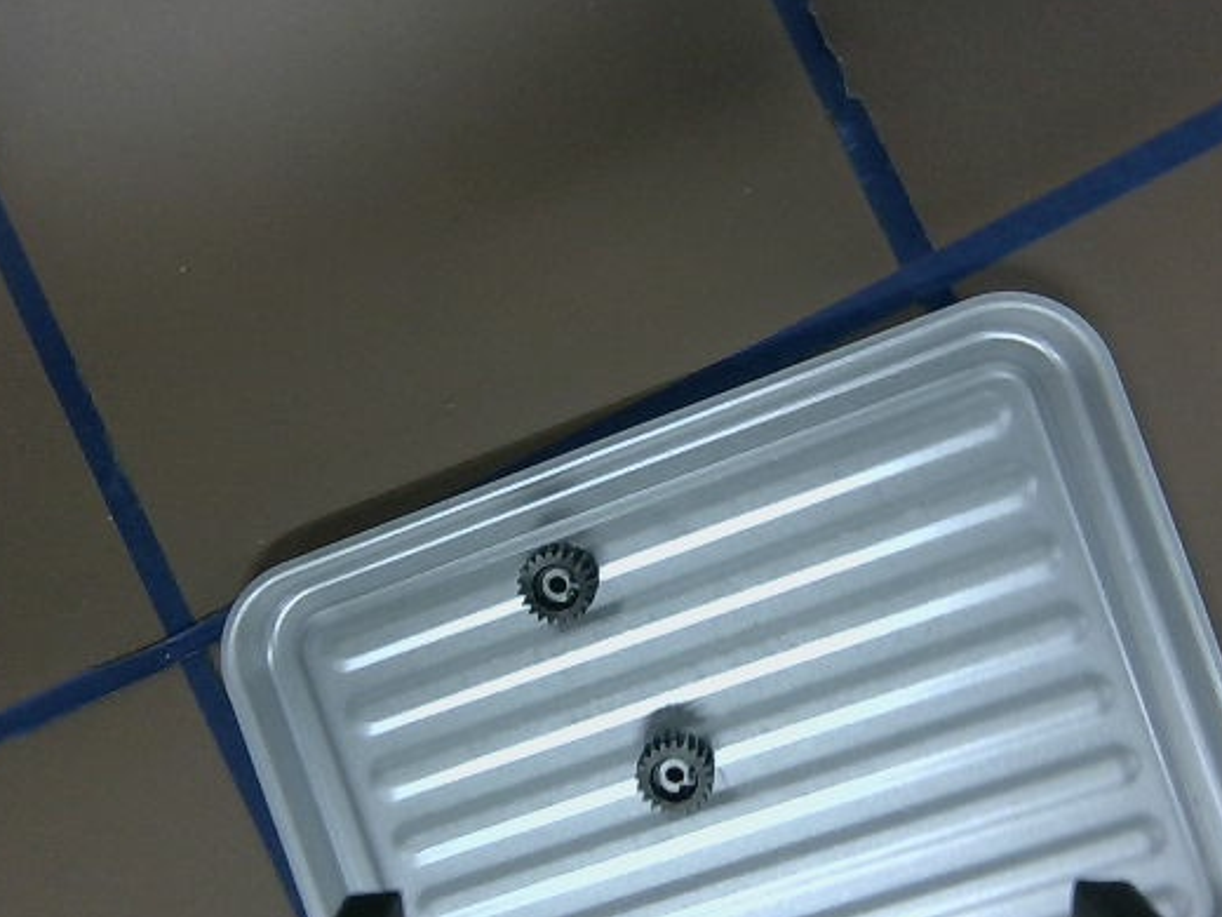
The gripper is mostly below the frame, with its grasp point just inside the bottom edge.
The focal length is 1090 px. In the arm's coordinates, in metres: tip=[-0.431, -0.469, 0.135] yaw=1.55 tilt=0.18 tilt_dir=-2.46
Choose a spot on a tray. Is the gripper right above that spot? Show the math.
Tray: at (1023, 664)
Where the gripper would land: (757, 735)
Gap right in the image ≈ 0.073 m
Gap up in the image ≈ 0.020 m
Image right, in the arm's axes = (cos(yaw), sin(yaw)) = (cos(1.55), sin(1.55)) = (0.021, 1.000)
Image up, in the arm's axes = (-sin(yaw), cos(yaw)) = (-1.000, 0.021)
Move = gap right × image right + gap up × image up = 0.073 × (0.021, 1.000) + 0.020 × (-1.000, 0.021) = (-0.018, 0.073) m
Goal = tip + move = (-0.431, -0.469) + (-0.018, 0.073) = (-0.449, -0.396) m
Distance to move = √((-0.018)² + 0.073²) = 0.075 m
Lined up (within 0.02 m)? 0.075 ≥ 0.02, so no
